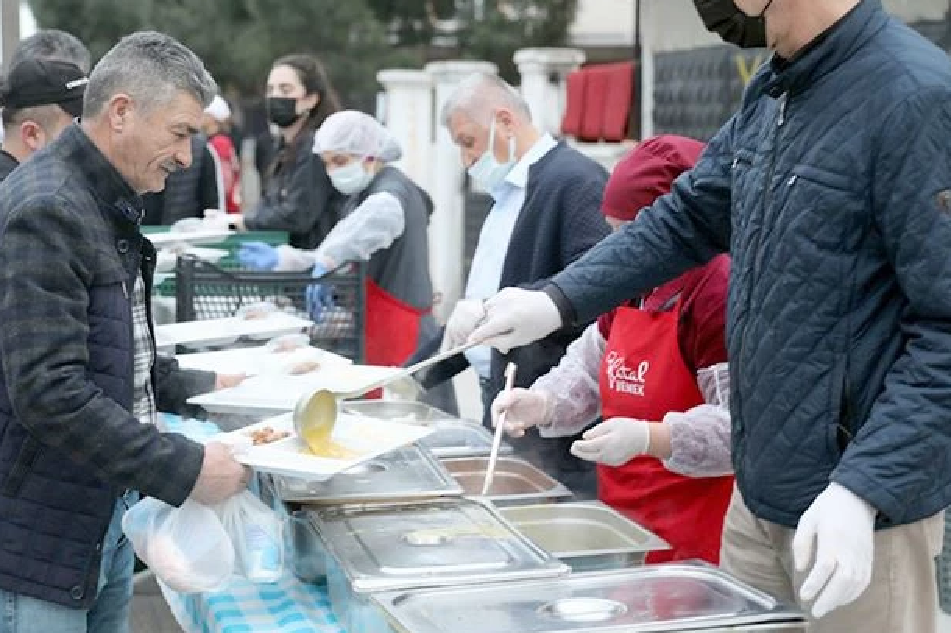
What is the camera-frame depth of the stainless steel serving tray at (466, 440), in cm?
284.4
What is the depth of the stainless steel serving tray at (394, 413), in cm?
311.7
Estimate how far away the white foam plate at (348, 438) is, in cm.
229.1
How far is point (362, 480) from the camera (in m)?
2.351
